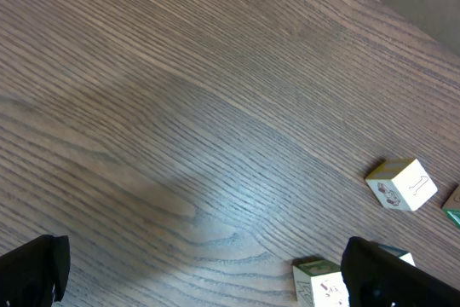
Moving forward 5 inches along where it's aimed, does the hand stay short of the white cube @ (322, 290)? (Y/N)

N

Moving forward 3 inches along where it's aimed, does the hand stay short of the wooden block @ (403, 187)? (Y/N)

Y

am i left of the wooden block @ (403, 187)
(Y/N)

Y

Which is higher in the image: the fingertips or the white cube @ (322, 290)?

the fingertips

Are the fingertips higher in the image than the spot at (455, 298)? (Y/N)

Y

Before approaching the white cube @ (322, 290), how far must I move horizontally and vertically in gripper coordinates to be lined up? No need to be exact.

0.09 metres to the right / 0.10 metres down

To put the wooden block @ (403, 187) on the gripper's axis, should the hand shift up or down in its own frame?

down

